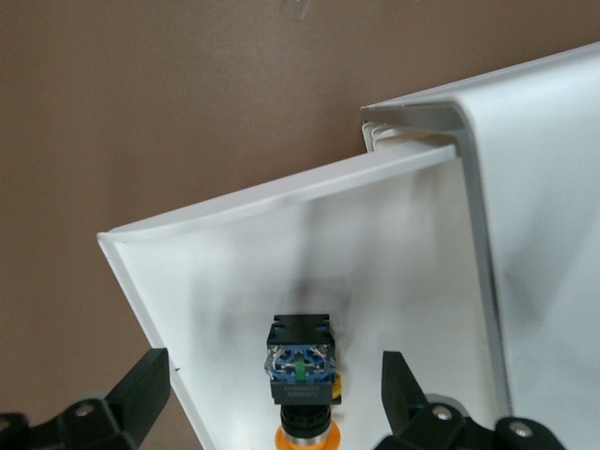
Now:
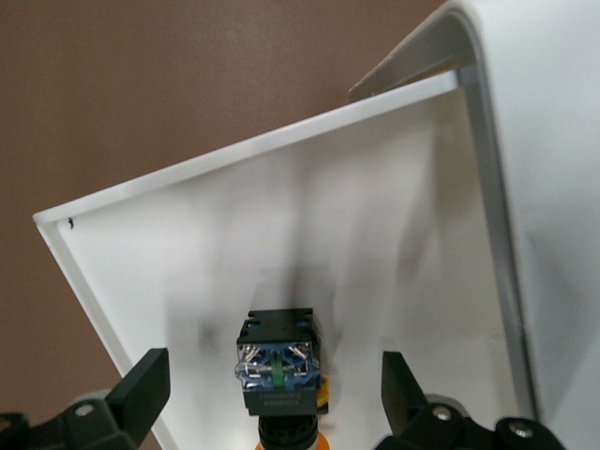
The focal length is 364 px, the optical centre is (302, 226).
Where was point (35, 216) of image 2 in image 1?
[98, 234]
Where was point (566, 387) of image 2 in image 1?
[534, 389]
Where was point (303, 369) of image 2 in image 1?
[321, 367]
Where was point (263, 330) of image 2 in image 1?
[288, 333]
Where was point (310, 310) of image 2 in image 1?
[327, 316]
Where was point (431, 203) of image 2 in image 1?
[434, 229]
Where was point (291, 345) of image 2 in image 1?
[312, 346]
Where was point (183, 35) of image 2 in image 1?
[207, 51]
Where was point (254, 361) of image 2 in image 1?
[280, 359]
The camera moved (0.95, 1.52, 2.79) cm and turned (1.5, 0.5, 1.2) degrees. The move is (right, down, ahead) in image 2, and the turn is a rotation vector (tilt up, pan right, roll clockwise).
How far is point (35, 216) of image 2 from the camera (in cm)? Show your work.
In image 1: (98, 234)
Lens distortion: small
Corrected for the turn = (98, 234) rotated by (-1.5, -0.5, -1.2) degrees = (94, 248)
Disparity in x = 94 - 35 = 59 px
Pixels from centre = 94 - 302 = -208 px
Depth = (focal length × move right - pixels from centre × move ahead) / disparity = (364 × 0.95 - (-208) × 2.79) / 59 = (345.8 - (-580.32)) / 59 = 926.12 / 59 = 15.7 cm
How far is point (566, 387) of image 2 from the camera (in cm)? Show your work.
In image 1: (534, 389)
Lens distortion: small
Corrected for the turn = (534, 389) rotated by (-1.5, -0.5, -1.2) degrees = (536, 395)
Disparity in x = 536 - 566 = -30 px
Pixels from centre = 536 - 302 = 234 px
Depth = (focal length × move right - pixels from centre × move ahead) / disparity = (364 × 0.95 - 234 × 2.79) / (-30) = (345.8 - 652.86) / (-30) = -307.06 / (-30) = 10.2 cm
